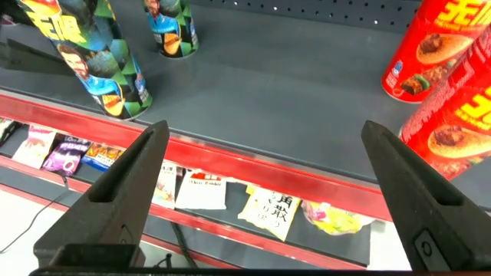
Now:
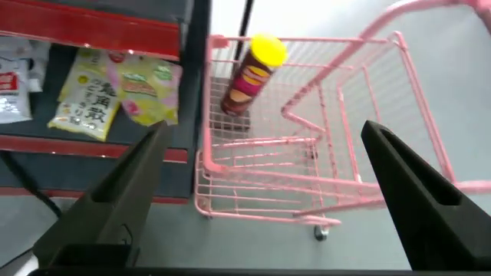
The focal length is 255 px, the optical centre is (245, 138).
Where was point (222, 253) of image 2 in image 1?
out of view
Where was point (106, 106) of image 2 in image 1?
[288, 205]
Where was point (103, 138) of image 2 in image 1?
[283, 237]
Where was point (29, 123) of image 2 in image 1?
[223, 211]
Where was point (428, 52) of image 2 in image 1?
out of view
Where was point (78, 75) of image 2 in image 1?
hidden
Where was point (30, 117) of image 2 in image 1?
[225, 206]
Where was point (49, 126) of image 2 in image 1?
[239, 217]
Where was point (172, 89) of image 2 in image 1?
hidden
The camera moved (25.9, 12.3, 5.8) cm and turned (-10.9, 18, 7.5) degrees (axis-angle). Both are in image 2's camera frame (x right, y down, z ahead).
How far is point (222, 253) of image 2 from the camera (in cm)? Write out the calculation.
Match in image 1: out of view, so can't triangulate
Estimated depth ≈ 105.2 cm
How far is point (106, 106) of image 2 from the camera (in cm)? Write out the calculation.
Match in image 1: (288, 205)
Lens distortion: small
Without the rotation = (288, 205) rotated by (10.9, -18, -7.5) degrees = (212, 154)
Shift in x = 212 - 106 = 106 px
Pixels from centre = 212 - 245 = -33 px
Depth = (focal length · move right - pixels from centre · move ahead) / shift = (255 · 25.9 - (-33) · 5.8) / 106 = (6604.5 - (-191.4)) / 106 = 6795.9 / 106 = 64.1 cm
